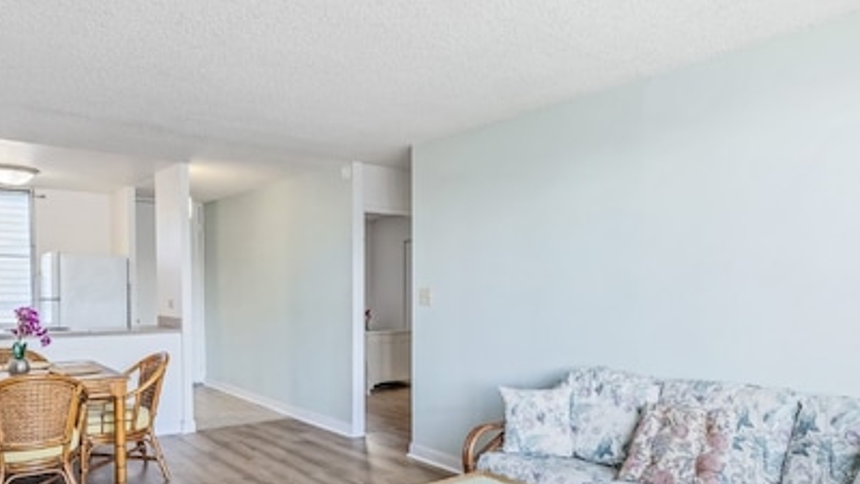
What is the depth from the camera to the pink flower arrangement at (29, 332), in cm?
400.8
